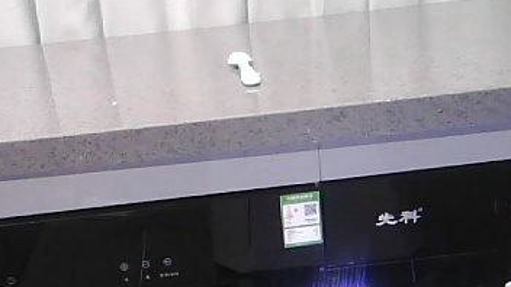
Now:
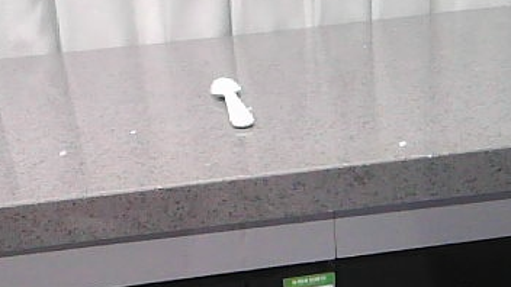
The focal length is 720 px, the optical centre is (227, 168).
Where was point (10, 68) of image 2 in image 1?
[61, 50]
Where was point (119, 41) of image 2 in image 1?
[152, 28]
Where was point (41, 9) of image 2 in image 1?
[87, 1]
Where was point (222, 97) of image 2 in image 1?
[237, 66]
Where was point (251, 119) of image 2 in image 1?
[259, 80]
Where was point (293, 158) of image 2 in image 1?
[288, 104]
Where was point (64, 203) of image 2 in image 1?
[118, 133]
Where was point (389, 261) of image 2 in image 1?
[361, 184]
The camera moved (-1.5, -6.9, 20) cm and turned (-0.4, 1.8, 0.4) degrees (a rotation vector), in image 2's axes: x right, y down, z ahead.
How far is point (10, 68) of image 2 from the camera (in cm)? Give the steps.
In image 1: (61, 50)
Lens distortion: small
Corrected for the turn = (61, 50) rotated by (0.4, -1.8, -0.4) degrees = (36, 45)
Shift in x = 36 - 10 = 26 px
Pixels from centre = 36 - 227 = -191 px
Depth = (focal length · move right - pixels from centre · move ahead) / shift = (720 · (-1.5) - (-191) · 20) / 26 = (-1080 - (-3820)) / 26 = 2740 / 26 = 105.4 cm
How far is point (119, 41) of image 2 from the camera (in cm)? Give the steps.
In image 1: (152, 28)
Lens distortion: small
Corrected for the turn = (152, 28) rotated by (0.4, -1.8, -0.4) degrees = (128, 23)
Shift in y = 23 - 41 = -18 px
Pixels from centre = 23 - 168 = -145 px
Depth = (focal length · move down - pixels from centre · move ahead) / shift = (720 · (-6.9) - (-145) · 20) / (-18) = (-4968 - (-2900)) / (-18) = -2068 / (-18) = 114.9 cm
